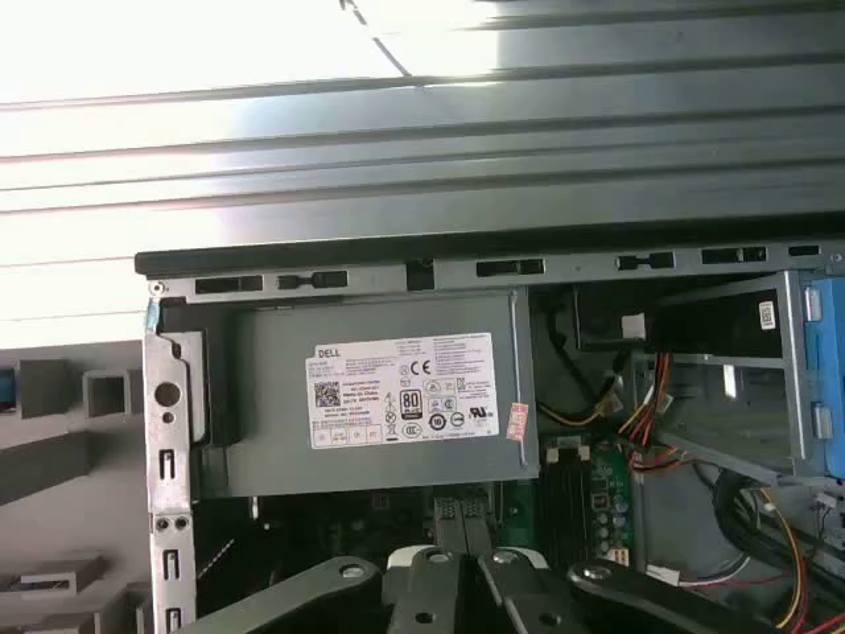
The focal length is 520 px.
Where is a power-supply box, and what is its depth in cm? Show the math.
Position in the image: (382, 395)
Endpoints: (238, 402), (532, 383)
Size in the image = sqrt((532 - 238)^2 + (402 - 383)^2) = 295 px
True size ≈ 12.1 cm
Distance = focal length * true size / size in the image = 520 * 12.1 / 295 = 21.3 cm
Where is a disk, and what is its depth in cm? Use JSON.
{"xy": [829, 371], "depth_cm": 20.8}
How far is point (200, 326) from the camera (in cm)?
20.4
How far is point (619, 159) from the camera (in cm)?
38.1
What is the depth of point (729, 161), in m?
0.382
